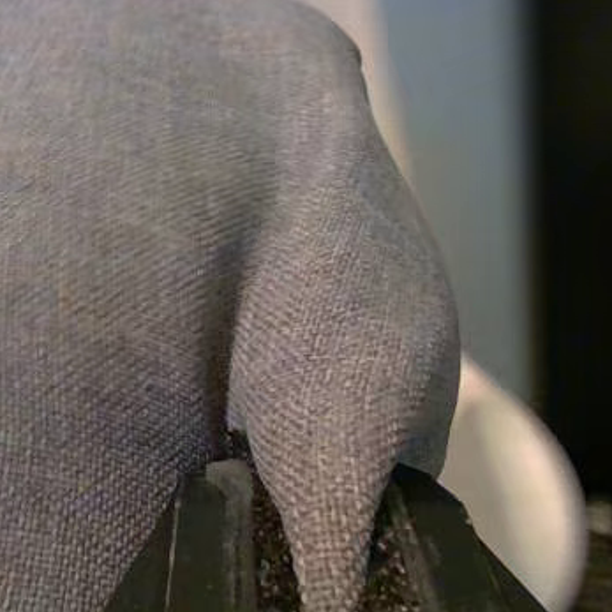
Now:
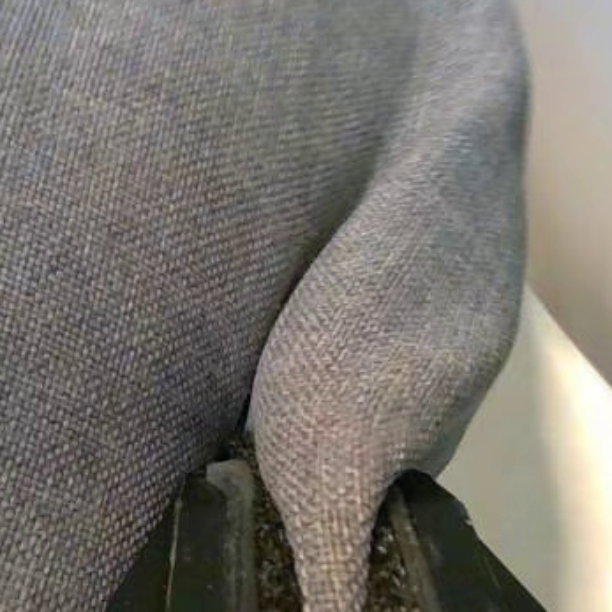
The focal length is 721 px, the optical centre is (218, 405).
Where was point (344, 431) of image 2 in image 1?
moved
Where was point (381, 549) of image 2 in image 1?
on the gripper
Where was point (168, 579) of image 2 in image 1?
on the gripper
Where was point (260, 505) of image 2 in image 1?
on the gripper
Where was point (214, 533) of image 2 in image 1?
on the gripper
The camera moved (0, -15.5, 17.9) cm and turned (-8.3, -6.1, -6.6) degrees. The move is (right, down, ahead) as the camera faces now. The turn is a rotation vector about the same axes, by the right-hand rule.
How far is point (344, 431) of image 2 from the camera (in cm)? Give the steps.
Same point in image 1: it moved, so can't triangulate
Depth by eye ≈ 8.0 cm
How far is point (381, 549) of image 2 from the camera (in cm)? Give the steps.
Same point in image 1: it moves with the camera, so can't triangulate
Depth by eye ≈ 7.1 cm
